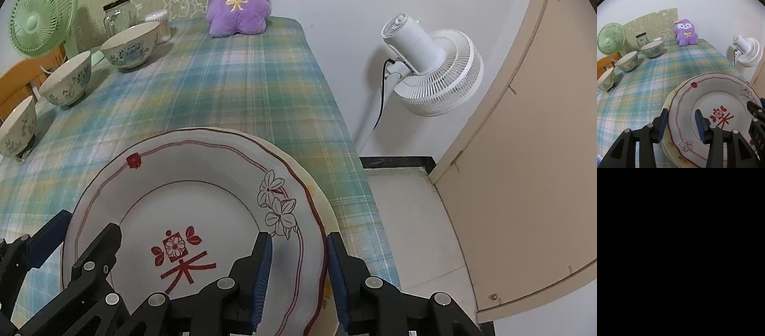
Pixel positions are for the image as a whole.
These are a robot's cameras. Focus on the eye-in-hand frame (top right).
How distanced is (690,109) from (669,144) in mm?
70

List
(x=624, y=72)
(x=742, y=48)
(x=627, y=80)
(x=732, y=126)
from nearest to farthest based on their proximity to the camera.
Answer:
(x=732, y=126)
(x=627, y=80)
(x=624, y=72)
(x=742, y=48)

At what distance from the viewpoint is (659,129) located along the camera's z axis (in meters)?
0.069

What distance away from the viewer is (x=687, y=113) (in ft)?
0.409

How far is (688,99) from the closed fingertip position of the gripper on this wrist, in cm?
2.4

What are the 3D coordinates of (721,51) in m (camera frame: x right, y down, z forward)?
(0.385, -0.314, 0.641)

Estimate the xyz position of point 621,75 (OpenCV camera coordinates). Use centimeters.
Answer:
(-30.6, -5.0, 32.6)

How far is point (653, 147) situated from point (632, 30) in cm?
71.4

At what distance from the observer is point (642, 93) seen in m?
0.220

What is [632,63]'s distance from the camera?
0.298 meters

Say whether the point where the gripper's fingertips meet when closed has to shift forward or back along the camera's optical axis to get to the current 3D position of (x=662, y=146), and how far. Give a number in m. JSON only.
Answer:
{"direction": "back", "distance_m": 0.039}

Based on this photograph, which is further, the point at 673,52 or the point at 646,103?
the point at 673,52

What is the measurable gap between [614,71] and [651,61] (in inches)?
7.38

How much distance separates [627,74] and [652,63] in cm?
13.6

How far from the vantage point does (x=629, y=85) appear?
0.255 m

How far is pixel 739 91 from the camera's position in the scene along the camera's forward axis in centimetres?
13.3

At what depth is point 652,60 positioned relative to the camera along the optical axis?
370 millimetres

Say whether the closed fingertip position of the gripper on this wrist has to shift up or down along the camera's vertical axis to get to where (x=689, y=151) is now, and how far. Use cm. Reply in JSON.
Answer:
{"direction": "down", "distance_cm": 3.8}

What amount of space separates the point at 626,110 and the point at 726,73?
33.7cm

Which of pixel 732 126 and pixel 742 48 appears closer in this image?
pixel 732 126

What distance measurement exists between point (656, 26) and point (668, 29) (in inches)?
3.93

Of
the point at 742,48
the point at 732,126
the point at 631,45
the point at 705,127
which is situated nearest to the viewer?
the point at 705,127

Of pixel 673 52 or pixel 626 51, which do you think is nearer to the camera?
pixel 673 52

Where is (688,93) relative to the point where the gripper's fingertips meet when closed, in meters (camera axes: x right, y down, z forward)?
(0.013, -0.028, 0.015)

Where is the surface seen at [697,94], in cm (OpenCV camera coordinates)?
(3.2, 2.0, 14.8)

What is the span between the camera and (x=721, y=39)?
55.2cm

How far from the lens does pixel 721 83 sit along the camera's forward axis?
152 mm
